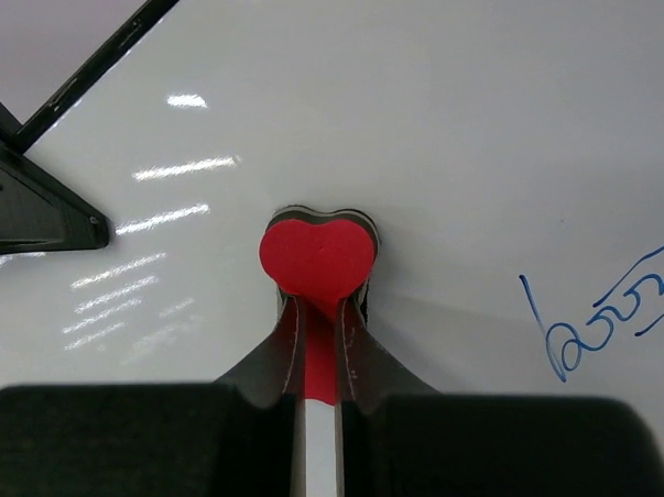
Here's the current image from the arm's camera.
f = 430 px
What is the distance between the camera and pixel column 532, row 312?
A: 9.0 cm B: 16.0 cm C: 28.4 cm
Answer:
B
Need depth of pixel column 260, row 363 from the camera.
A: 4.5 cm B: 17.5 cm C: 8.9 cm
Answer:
C
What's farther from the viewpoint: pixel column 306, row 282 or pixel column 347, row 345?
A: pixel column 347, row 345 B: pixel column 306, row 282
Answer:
B
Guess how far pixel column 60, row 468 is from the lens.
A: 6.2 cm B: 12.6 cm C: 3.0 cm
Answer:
C
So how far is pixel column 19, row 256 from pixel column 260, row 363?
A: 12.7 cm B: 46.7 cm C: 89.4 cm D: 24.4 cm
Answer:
A
